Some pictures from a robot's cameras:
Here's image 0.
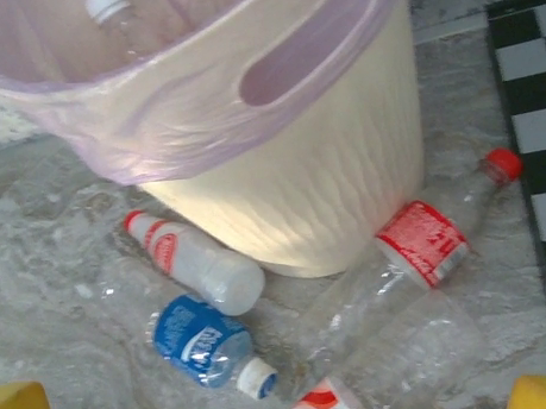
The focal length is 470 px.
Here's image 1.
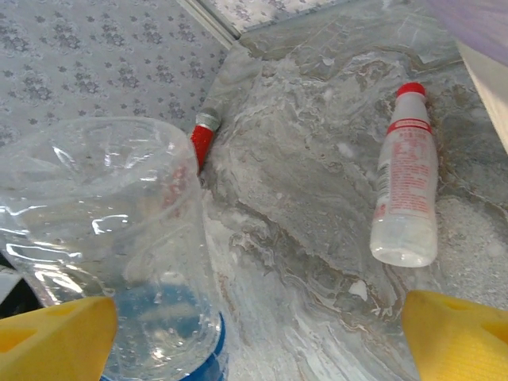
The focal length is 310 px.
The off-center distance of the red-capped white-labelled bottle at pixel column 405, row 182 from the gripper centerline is 13.5 cm to the right.
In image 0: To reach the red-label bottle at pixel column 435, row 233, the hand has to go right.
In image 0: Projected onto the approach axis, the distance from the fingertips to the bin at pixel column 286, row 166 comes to 20.2 cm.
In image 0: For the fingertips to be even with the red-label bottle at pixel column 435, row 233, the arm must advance 25.3 cm.
